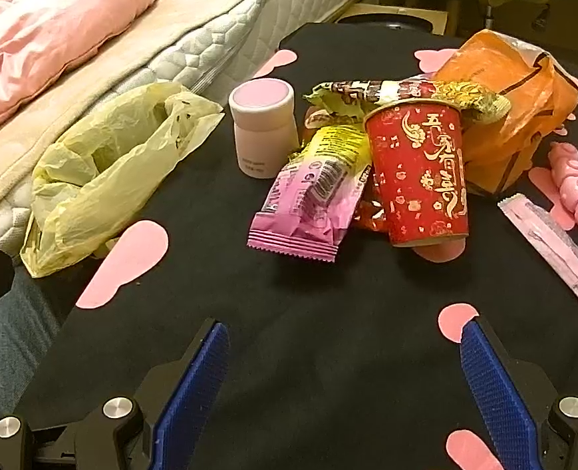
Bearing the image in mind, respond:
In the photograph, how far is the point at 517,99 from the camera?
269 millimetres

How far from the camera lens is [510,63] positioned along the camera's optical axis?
293 mm

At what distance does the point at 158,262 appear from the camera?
289mm

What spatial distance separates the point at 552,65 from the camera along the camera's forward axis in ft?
0.840

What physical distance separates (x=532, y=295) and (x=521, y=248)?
40mm

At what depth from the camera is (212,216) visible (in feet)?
1.028

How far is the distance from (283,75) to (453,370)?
0.360m

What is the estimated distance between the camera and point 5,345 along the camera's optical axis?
0.328 m

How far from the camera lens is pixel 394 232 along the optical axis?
24.8 cm

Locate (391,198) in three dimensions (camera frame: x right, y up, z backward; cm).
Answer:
(6.3, 2.3, -24.7)

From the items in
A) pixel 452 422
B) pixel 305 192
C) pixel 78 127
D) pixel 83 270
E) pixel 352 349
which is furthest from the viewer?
pixel 78 127

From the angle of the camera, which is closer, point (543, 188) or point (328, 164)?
point (328, 164)

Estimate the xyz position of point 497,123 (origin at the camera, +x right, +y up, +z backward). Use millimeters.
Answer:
(148, 80, -261)

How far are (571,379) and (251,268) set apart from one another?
22.1 centimetres

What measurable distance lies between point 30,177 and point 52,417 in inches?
12.84

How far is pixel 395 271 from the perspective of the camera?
0.265 meters

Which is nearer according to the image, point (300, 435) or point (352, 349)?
point (300, 435)

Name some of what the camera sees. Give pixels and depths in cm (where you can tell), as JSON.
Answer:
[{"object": "crumpled gold wrapper", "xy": [398, 92]}, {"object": "pink lid", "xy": [263, 96], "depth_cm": 29.8}, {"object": "orange plastic bag", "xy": [511, 107], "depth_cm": 26.8}, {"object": "thin pink sachet", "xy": [561, 260], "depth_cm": 23.9}, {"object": "red paper cup", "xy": [421, 174], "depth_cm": 23.2}]
